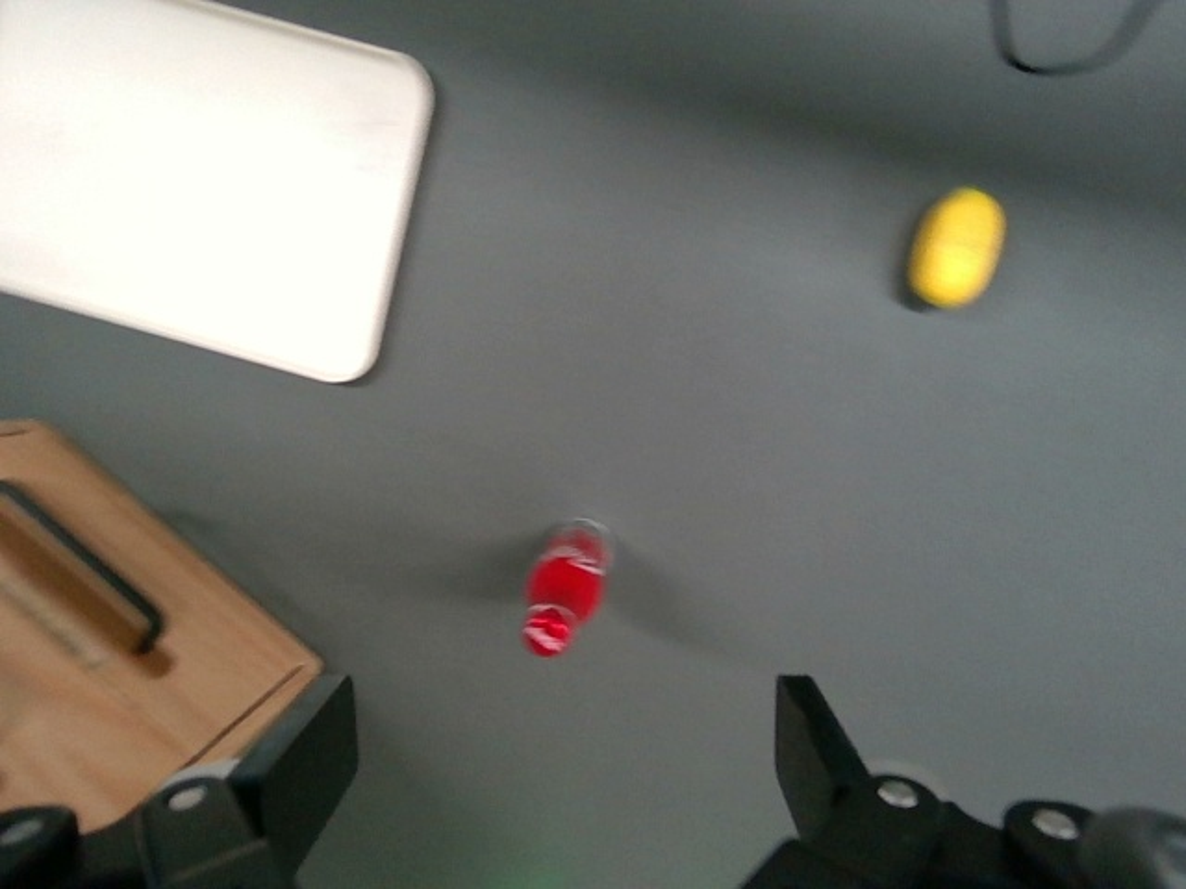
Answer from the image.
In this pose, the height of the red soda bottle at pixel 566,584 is 0.193 m.
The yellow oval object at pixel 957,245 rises 0.048 m from the table.
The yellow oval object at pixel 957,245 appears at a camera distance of 0.525 m.
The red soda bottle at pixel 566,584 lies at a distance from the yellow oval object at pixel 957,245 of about 0.379 m.
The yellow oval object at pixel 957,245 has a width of 0.064 m.
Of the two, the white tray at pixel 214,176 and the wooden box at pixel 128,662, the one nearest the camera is the wooden box.
